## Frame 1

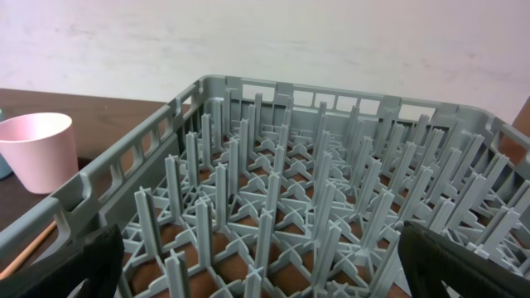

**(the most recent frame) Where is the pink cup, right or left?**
left

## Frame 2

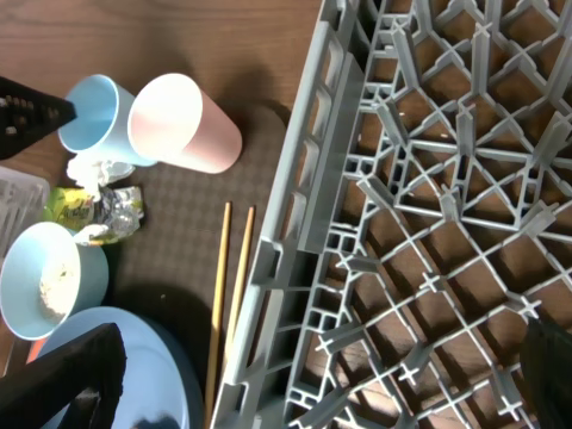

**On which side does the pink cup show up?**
left

